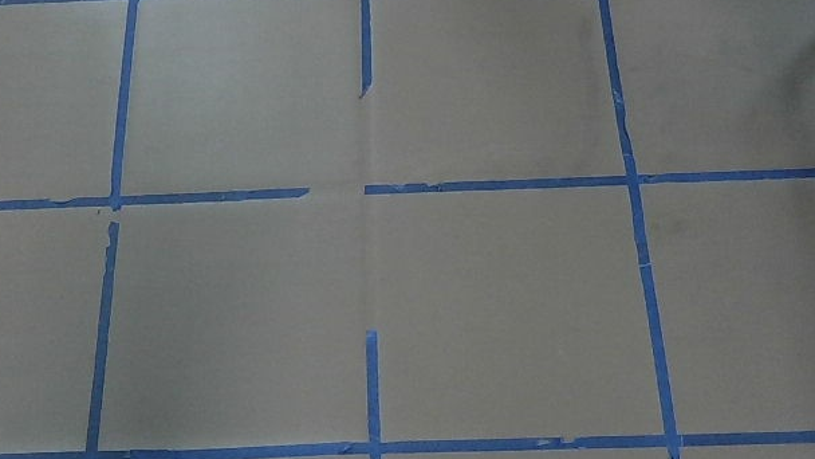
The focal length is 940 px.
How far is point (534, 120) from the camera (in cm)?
90.3
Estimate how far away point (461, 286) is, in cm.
83.6
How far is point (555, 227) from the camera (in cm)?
86.2
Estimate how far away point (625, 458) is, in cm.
77.0
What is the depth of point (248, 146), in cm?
90.8
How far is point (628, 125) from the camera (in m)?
0.899
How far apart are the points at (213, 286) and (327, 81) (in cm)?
23.8
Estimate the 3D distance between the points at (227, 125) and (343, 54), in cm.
13.9
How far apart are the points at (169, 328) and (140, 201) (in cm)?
13.3
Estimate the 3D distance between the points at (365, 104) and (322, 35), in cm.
9.2
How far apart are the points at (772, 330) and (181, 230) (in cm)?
53.3
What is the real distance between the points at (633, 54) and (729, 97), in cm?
10.0
